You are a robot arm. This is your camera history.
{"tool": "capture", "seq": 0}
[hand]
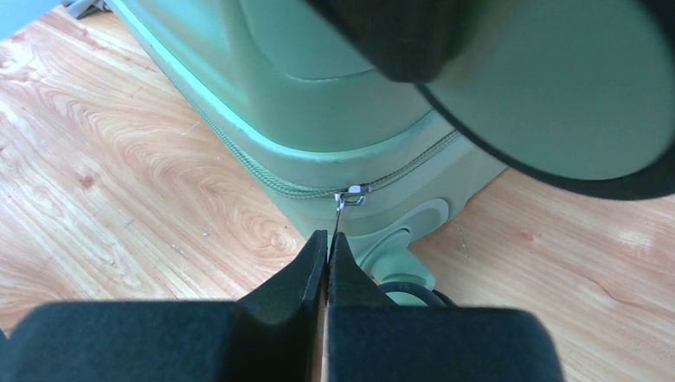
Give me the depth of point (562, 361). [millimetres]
206
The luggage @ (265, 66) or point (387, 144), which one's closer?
luggage @ (265, 66)
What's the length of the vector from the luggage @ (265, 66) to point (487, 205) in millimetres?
218
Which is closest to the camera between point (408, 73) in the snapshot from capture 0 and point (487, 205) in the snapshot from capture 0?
point (408, 73) in the snapshot from capture 0
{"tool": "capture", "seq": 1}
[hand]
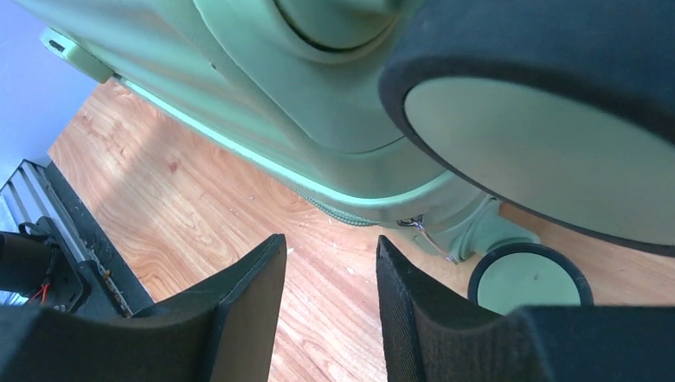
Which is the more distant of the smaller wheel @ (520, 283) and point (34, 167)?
point (34, 167)
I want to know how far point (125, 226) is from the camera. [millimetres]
442
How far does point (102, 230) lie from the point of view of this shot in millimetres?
462
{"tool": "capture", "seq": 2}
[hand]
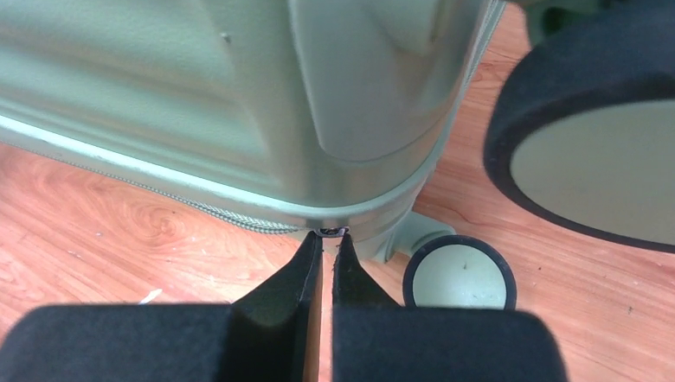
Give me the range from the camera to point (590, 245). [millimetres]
221
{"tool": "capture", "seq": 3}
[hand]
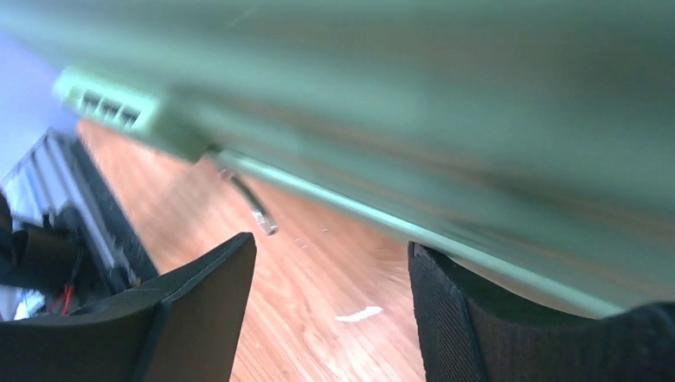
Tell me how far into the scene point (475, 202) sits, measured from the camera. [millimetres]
97
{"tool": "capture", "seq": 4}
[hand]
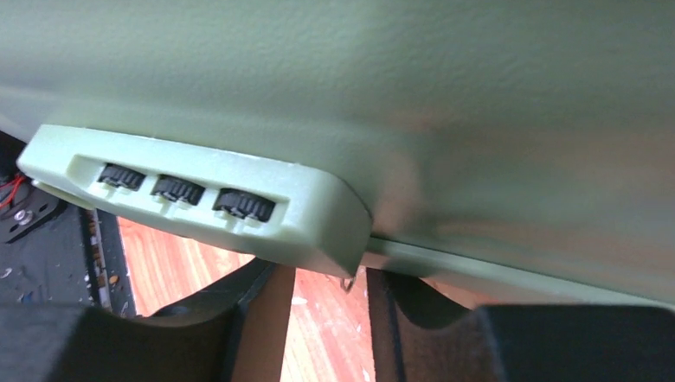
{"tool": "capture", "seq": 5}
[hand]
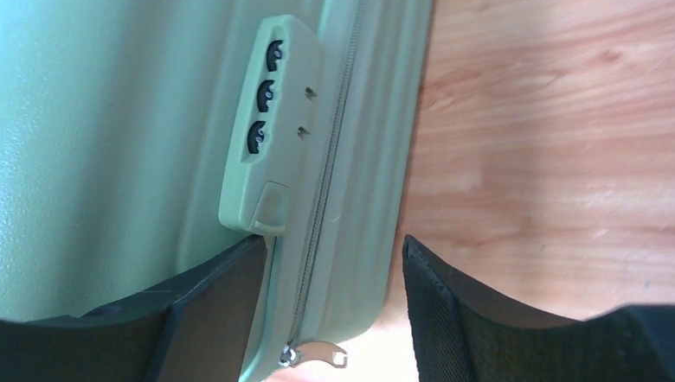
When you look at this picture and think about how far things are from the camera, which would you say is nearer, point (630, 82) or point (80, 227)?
point (80, 227)
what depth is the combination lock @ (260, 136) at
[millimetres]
142
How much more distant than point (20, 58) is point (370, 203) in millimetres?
140
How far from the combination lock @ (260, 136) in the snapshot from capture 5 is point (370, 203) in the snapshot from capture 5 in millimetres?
114
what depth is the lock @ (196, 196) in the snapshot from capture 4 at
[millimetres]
73
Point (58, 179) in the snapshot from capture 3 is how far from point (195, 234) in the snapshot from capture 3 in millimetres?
314
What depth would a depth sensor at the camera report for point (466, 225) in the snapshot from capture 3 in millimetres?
109
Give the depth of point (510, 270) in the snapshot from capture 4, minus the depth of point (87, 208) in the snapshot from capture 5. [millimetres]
-25
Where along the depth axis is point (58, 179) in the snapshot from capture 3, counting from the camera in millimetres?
531
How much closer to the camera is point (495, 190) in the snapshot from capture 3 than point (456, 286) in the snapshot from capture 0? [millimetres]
150
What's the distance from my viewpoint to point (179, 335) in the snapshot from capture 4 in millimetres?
49
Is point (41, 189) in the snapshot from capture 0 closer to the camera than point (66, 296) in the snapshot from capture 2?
No
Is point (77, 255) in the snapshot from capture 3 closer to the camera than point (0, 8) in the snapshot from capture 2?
No
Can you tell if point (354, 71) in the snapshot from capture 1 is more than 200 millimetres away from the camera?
No
